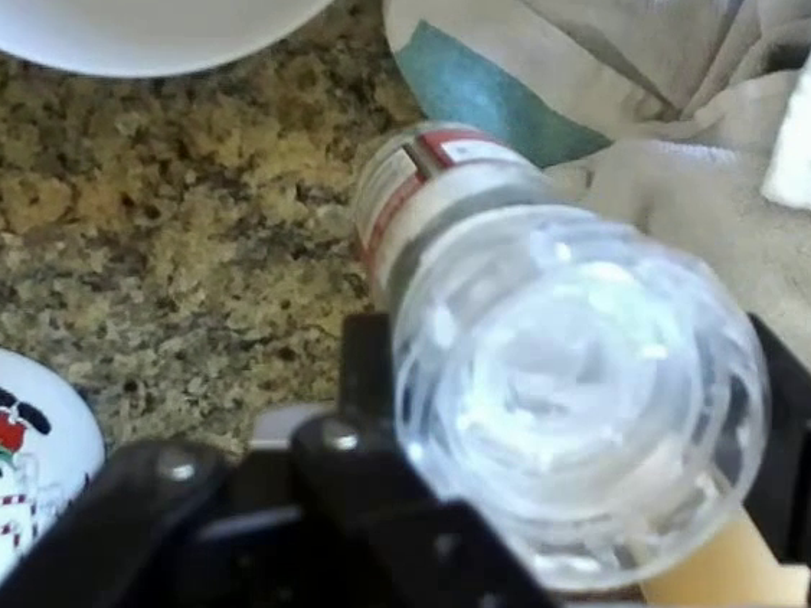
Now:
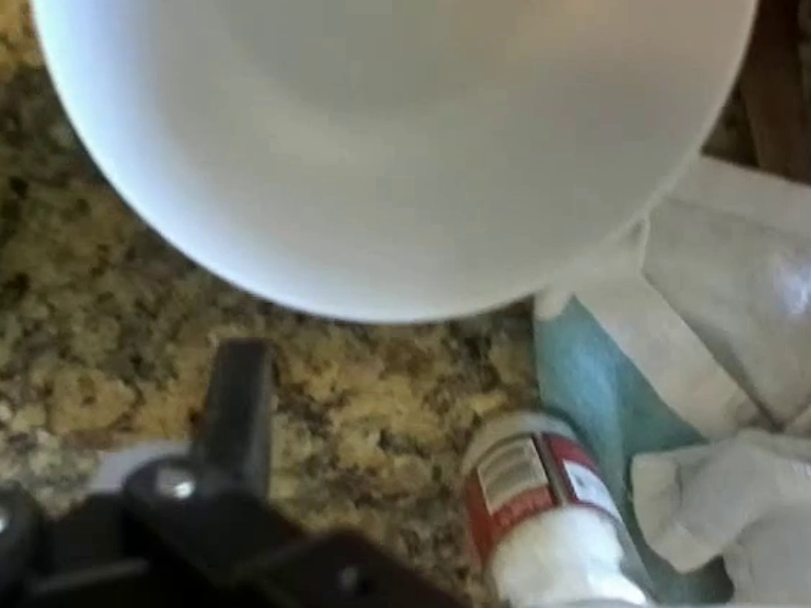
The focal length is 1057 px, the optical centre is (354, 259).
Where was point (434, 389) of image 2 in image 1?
[333, 139]
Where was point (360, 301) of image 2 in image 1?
[159, 59]
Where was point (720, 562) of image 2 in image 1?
hidden
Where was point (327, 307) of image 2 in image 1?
[127, 69]
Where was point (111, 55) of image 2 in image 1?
out of view
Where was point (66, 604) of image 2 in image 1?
on the gripper
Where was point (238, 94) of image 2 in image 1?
out of view
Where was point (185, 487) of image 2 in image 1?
on the gripper
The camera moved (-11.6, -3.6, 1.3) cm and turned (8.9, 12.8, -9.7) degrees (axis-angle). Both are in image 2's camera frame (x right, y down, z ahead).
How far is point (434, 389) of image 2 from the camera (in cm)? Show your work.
Match in image 1: (333, 139)
Lens distortion: small
Without the rotation = (333, 139) rotated by (-8.9, -12.8, 9.7) degrees = (100, 280)
Shift in x = 100 − 434 = -334 px
Pixels from centre = 100 − 354 = -254 px
Depth = (focal length × move right − pixels from centre × move ahead) / shift = (1057 × (-11.6) − (-254) × 1.3) / (-334) = (-12261.2 − (-330.2)) / (-334) = -11931 / (-334) = 35.7 cm
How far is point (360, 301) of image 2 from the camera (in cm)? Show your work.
Match in image 1: (159, 59)
Lens distortion: small
Without the rotation = (159, 59) rotated by (-8.9, -12.8, 9.7) degrees = (-67, 166)
Shift in x = -67 − 360 = -427 px
Pixels from centre = -67 − 354 = -421 px
Depth = (focal length × move right − pixels from centre × move ahead) / shift = (1057 × (-11.6) − (-421) × 1.3) / (-427) = (-12261.2 − (-547.3)) / (-427) = -11713.9 / (-427) = 27.4 cm
